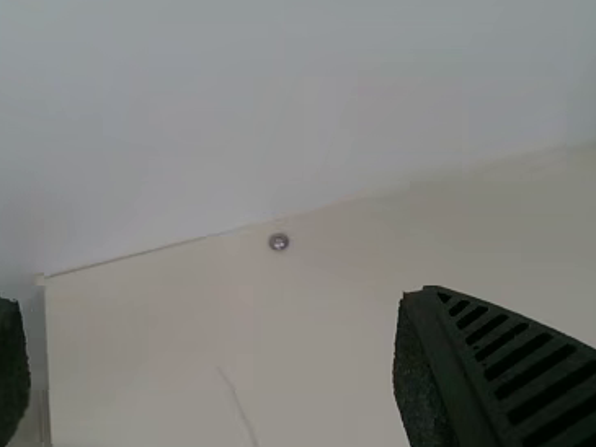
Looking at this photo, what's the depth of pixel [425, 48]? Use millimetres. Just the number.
369
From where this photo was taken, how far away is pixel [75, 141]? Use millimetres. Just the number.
354
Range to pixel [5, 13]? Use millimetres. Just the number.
286
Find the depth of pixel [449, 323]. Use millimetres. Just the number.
108
